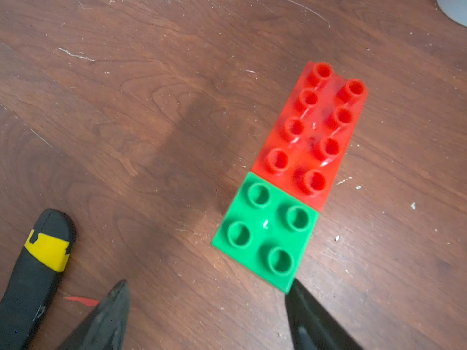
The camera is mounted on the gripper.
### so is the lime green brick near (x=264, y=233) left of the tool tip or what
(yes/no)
No.

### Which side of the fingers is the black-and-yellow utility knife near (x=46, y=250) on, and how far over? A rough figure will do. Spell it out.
Six inches left.

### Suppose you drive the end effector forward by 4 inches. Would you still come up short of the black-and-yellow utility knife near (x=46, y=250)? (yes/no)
No.

